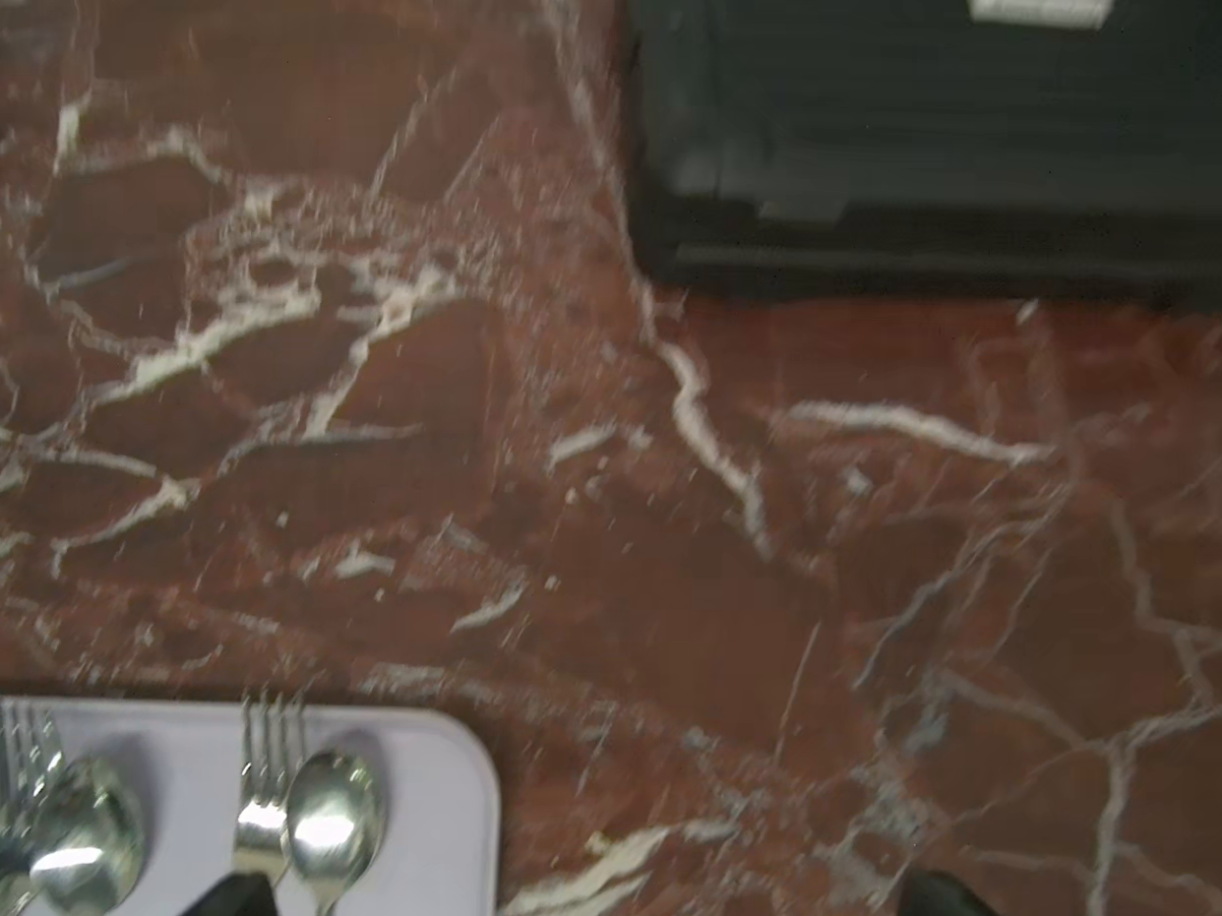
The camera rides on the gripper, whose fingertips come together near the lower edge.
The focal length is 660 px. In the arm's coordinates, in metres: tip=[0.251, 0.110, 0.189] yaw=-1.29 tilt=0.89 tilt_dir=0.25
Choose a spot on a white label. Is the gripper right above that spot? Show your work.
White label: pixel (1066, 4)
Where the gripper would land: (563, 873)
Offset right in the picture ≈ 0.238 m
Offset up in the picture ≈ 0.366 m
Picture right, in the arm's axes = (cos(yaw), sin(yaw)) = (cos(-1.29), sin(-1.29)) = (0.277, -0.961)
Picture up, in the arm's axes = (-sin(yaw), cos(yaw)) = (0.961, 0.277)
Move = offset right · picture right + offset up · picture up = 0.238 · (0.277, -0.961) + 0.366 · (0.961, 0.277) = (0.418, -0.127) m
Target = tip + move = (0.251, 0.110) + (0.418, -0.127) = (0.669, -0.017) m
Length of the move = √(0.418² + (-0.127)²) = 0.437 m
Lined up (within 0.02 m)? 0.437 ≥ 0.02, so no
